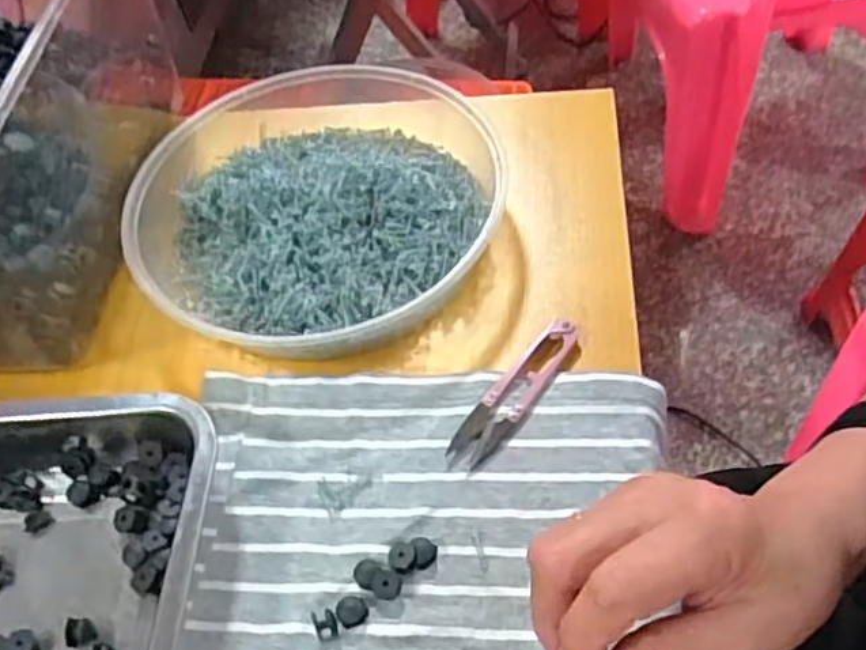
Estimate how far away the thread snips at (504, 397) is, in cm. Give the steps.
Opposite edges: (576, 326), (452, 469)
Actual size ≈ 10.2 cm
Apparent size = √((576 - 452)² + (469 - 326)²) = 189 px
Focal length ≈ 810 px
Depth = focal length · actual size / apparent size = 810 · 10.2 / 189 = 43.7 cm
